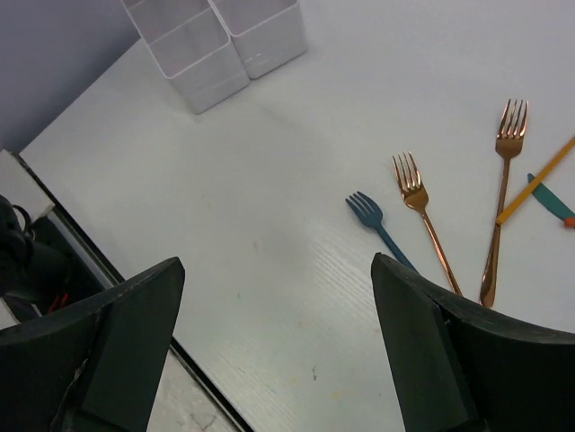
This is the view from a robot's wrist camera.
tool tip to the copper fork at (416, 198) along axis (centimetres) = 16.0
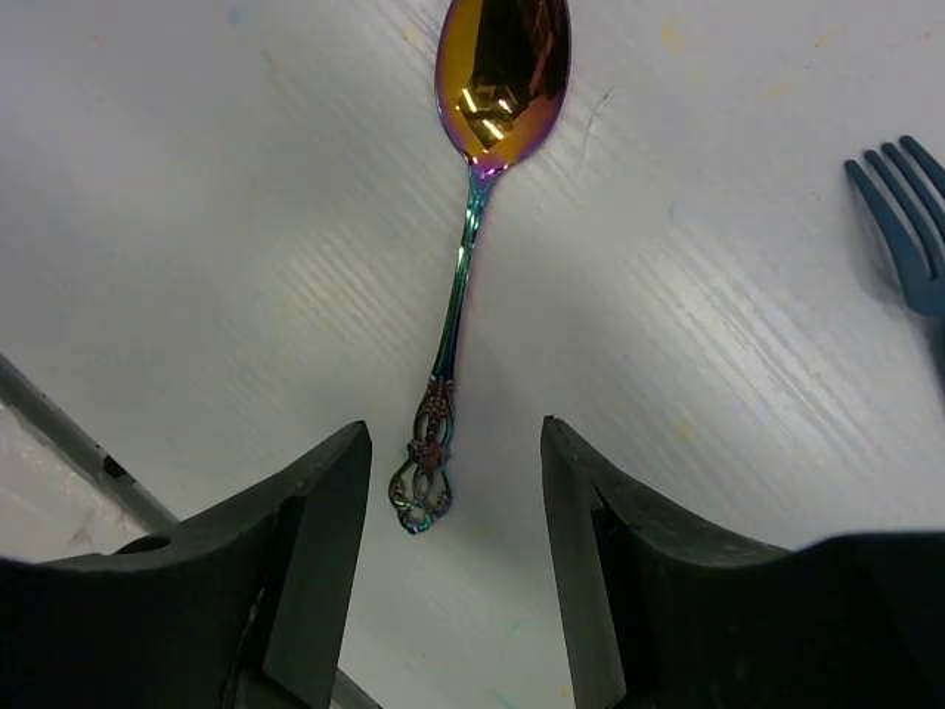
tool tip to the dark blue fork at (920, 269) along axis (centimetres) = 3.7
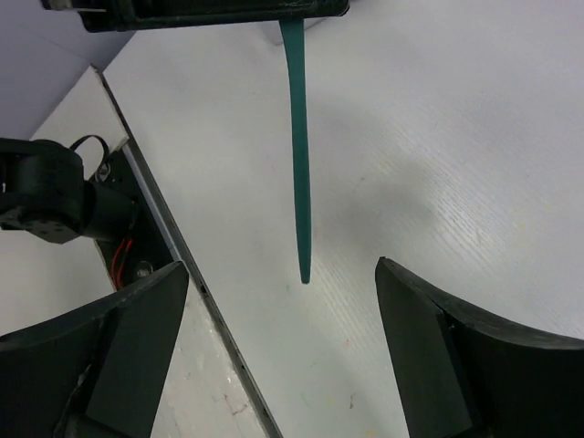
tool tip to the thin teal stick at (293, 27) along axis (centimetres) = 6.9
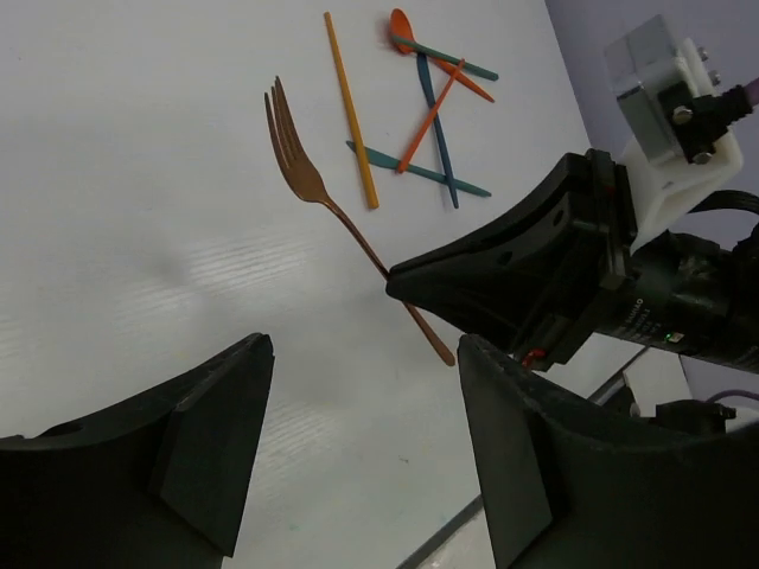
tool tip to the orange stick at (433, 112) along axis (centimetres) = 36.1
